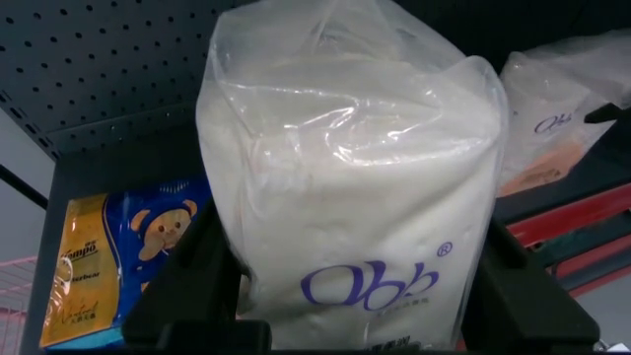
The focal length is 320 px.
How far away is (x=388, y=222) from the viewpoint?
0.247 feet

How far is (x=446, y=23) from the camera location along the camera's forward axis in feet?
1.53

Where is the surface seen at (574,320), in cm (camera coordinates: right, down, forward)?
(5.8, 3.1, 7.1)

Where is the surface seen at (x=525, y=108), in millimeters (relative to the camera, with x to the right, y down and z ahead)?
(217, -75, 327)

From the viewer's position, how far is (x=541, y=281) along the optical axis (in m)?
0.08

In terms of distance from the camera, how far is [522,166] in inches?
14.37

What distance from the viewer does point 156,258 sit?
0.896 ft

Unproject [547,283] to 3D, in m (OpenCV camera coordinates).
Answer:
(0.060, 0.026, 0.081)

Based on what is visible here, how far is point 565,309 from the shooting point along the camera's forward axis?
0.07 metres

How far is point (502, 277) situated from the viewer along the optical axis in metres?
0.08

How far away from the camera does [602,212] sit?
39.9 centimetres

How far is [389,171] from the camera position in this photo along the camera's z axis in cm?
6.9
